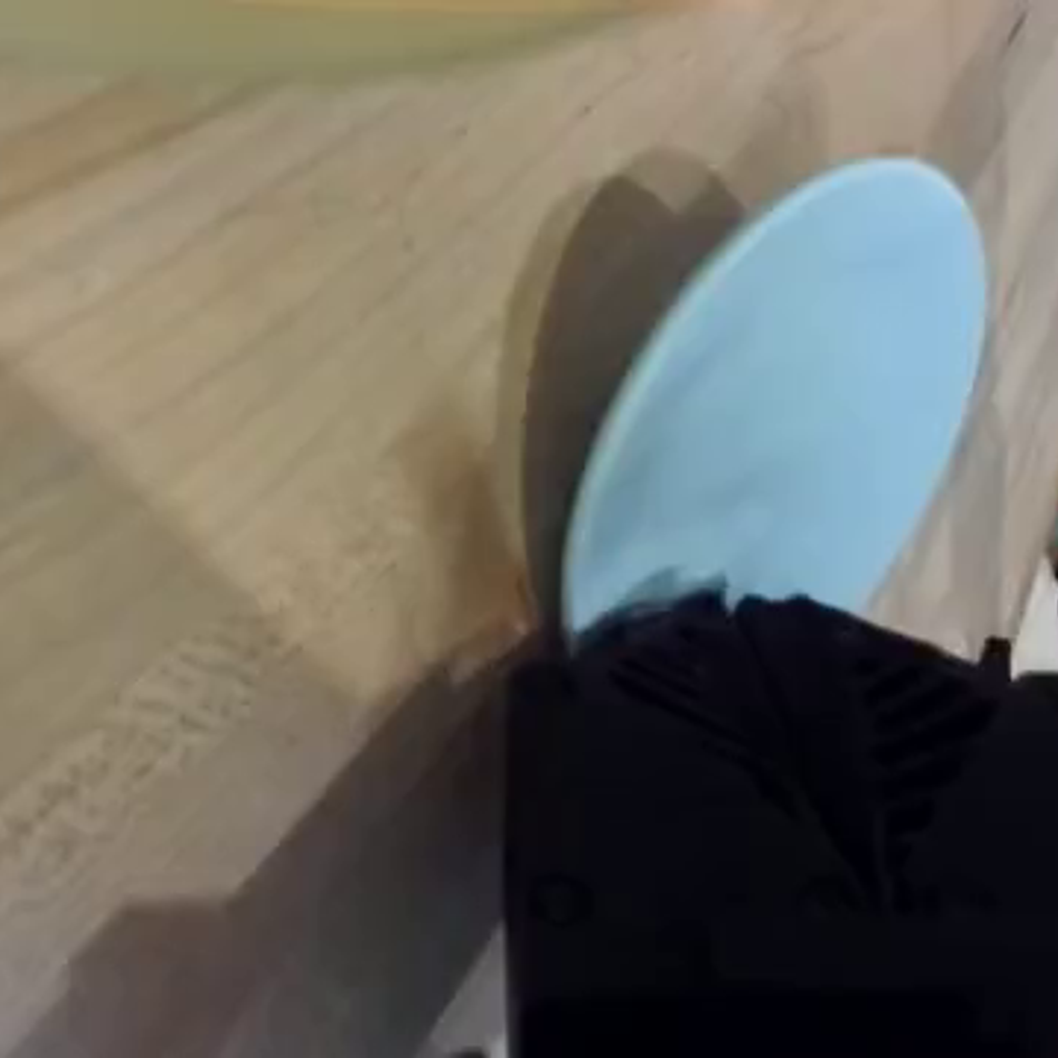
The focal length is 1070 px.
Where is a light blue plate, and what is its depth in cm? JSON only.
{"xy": [789, 412], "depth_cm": 18.8}
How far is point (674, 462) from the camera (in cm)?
17.9
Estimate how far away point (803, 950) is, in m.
0.108
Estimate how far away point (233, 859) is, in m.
0.126
